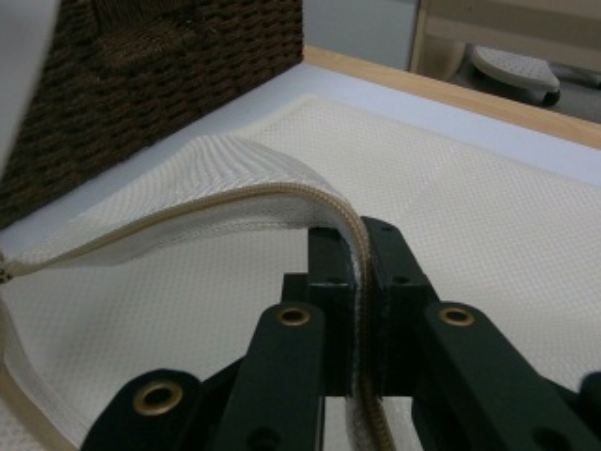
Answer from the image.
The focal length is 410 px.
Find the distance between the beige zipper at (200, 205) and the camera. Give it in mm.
roughly 155mm
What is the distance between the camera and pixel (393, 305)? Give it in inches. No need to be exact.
roughly 3in
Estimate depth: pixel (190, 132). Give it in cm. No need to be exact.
roughly 34cm
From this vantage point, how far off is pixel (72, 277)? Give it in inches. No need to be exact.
roughly 9in
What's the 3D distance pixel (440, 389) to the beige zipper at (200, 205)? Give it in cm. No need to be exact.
roughly 11cm
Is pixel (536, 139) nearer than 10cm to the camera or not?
no
